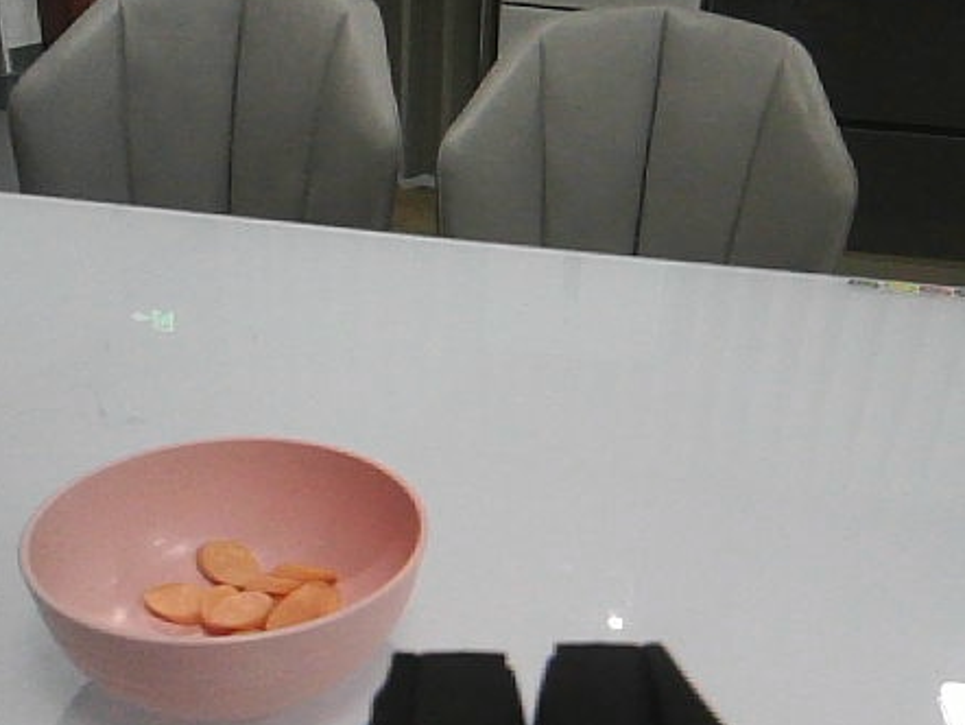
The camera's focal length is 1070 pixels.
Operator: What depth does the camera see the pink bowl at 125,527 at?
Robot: 15.6 inches
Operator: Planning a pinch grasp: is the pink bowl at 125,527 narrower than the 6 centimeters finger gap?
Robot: No
